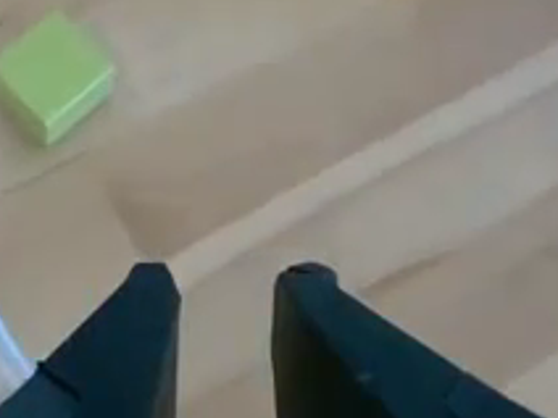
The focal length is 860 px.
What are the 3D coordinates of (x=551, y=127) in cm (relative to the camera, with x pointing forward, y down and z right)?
(33.7, -3.1, 9.9)

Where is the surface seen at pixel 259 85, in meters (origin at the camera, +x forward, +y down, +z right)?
(0.311, -0.045, -0.008)

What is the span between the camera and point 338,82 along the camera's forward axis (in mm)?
320

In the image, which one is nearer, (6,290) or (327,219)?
(6,290)

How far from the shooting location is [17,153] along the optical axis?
0.283 metres

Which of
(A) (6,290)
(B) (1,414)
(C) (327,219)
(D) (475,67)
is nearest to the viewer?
(B) (1,414)

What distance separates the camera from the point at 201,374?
11.11 inches

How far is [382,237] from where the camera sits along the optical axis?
1.017 ft

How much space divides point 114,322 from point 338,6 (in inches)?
10.18

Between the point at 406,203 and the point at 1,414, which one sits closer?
the point at 1,414

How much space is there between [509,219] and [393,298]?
0.054 meters

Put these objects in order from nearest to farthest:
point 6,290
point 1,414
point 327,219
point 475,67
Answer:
1. point 1,414
2. point 6,290
3. point 327,219
4. point 475,67

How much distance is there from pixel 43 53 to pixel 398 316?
0.490ft

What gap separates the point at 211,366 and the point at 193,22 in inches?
4.88

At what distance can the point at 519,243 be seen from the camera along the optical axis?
0.323 m

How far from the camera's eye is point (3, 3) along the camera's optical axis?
0.294 m

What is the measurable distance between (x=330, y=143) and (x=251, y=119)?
30mm

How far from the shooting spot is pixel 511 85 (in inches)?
13.28

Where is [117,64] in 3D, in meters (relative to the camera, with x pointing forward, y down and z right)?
(0.300, -0.052, -0.058)

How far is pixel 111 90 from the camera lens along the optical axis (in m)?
0.294

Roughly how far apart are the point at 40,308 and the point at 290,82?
0.121 meters

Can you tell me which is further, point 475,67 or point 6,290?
point 475,67

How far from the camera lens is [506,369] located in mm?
310
